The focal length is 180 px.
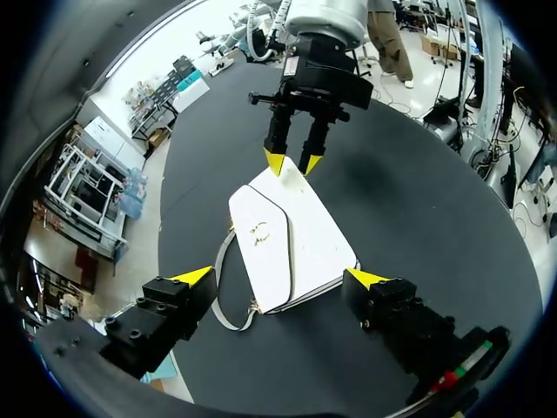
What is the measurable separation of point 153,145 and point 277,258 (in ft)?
17.690

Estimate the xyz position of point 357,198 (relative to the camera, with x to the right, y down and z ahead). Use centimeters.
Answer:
(12.4, -1.5, 27.1)

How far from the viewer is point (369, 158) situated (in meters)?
0.293

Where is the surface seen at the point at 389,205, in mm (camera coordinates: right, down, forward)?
(167, -4, 242)

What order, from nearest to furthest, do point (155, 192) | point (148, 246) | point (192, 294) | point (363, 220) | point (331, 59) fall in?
point (192, 294) < point (331, 59) < point (363, 220) < point (148, 246) < point (155, 192)

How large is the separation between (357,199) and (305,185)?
0.294 ft

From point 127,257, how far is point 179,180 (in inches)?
108.14

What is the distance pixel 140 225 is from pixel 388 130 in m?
3.151

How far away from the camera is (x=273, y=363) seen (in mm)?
196

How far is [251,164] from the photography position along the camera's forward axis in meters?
0.418

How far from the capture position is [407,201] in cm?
23.0

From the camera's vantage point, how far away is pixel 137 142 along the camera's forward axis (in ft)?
12.472

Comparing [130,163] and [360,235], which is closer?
[360,235]

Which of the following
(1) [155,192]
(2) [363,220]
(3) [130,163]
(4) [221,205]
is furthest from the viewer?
(3) [130,163]

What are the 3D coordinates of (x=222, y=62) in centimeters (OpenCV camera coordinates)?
(-61.1, -158.9, 148.7)

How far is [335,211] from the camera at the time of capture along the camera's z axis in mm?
277

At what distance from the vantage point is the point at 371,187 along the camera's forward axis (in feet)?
0.878

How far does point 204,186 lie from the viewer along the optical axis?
459 millimetres

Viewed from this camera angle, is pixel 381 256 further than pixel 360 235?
No

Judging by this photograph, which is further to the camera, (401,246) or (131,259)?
(131,259)

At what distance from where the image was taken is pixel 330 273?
0.182 m

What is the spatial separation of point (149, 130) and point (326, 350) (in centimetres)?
567.9

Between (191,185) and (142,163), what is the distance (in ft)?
15.918
